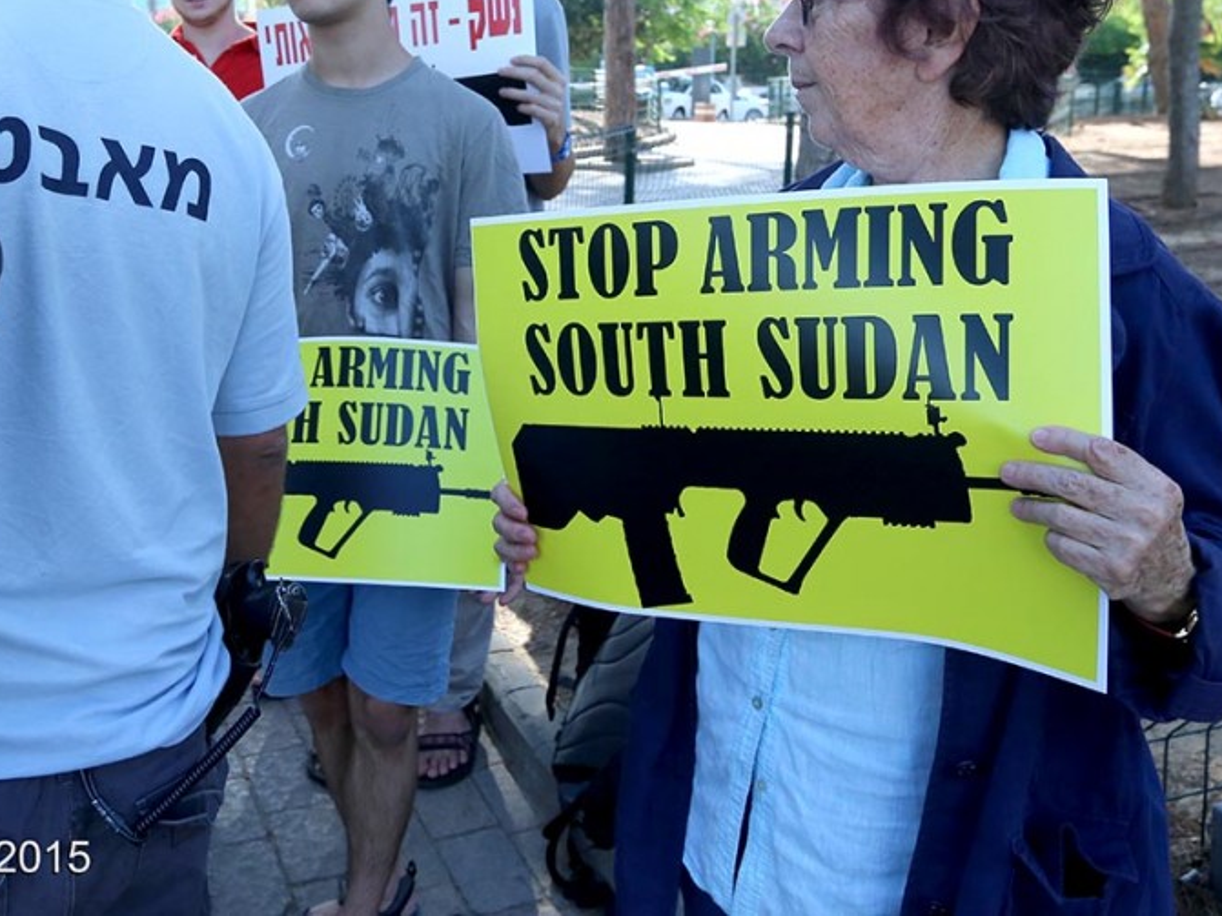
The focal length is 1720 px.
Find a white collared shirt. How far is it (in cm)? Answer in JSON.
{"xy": [818, 742], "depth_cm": 138.3}
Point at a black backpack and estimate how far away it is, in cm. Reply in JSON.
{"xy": [594, 749], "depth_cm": 206.7}
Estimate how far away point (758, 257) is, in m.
1.37
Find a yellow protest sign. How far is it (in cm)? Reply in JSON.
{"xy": [809, 403], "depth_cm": 134.5}
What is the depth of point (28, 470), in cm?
130.8
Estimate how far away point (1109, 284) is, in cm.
126.0
